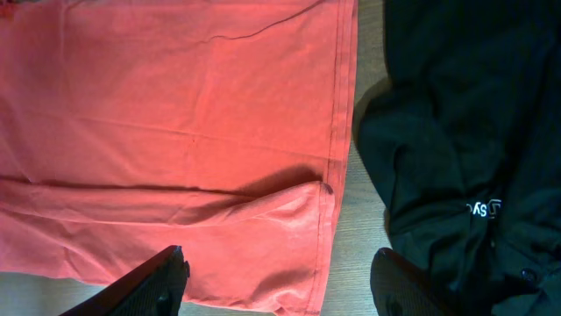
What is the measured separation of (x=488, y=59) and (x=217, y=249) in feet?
1.118

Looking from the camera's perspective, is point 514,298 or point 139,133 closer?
point 514,298

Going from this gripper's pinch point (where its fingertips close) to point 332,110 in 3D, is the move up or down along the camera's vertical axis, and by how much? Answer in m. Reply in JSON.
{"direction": "up", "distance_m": 0.084}

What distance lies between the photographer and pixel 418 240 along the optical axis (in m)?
0.284

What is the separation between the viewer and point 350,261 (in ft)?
1.019

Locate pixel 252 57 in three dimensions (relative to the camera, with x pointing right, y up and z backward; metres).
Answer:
(-0.028, 0.108, -0.308)

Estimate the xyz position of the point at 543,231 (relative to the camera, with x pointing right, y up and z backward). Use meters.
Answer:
(0.244, -0.068, -0.259)

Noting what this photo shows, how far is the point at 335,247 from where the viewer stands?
31.2 centimetres

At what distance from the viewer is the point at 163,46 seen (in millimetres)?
322

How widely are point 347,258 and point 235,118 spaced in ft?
0.646

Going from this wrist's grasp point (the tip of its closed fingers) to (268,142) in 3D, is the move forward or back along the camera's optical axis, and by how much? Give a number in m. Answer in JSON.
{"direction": "forward", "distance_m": 0.218}

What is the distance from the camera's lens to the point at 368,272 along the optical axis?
309 mm

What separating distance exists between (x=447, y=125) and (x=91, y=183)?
0.406 metres

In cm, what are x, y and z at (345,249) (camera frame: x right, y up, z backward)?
(7.4, -10.1, -31.0)

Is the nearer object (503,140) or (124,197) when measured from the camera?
(503,140)

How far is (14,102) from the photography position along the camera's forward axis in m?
0.357

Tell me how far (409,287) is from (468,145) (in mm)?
250

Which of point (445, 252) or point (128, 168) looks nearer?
point (445, 252)

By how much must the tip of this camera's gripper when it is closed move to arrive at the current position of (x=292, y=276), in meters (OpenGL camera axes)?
(0.016, -0.099, -0.225)

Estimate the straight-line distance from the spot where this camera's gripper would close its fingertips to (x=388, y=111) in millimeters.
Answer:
224

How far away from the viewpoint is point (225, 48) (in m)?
0.311

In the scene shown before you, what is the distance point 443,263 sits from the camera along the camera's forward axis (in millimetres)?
282

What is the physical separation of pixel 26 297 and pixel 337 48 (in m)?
0.507

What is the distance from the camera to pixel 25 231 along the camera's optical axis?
371 millimetres

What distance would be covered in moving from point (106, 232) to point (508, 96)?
1.524 feet
